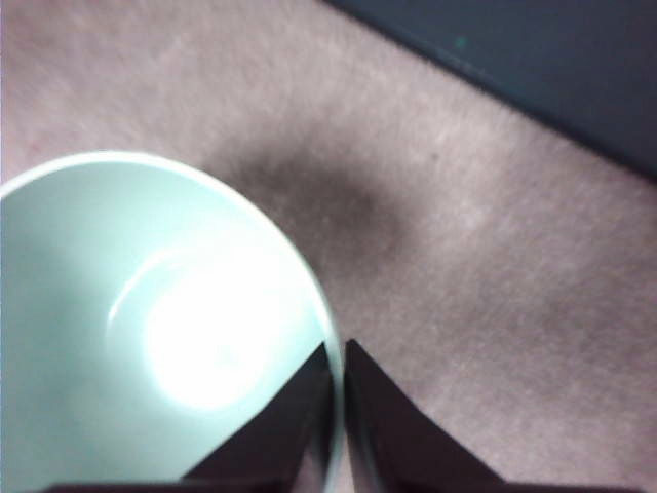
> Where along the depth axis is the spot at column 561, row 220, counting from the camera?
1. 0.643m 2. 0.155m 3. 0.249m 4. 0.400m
2. 0.155m
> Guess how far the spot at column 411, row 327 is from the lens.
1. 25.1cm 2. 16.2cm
2. 16.2cm
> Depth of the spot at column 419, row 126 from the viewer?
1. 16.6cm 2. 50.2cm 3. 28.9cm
1. 16.6cm
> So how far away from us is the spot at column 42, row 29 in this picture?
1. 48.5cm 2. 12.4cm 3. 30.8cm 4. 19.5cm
4. 19.5cm
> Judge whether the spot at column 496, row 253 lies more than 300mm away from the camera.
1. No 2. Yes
1. No
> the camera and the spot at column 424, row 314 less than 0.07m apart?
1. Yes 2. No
2. No
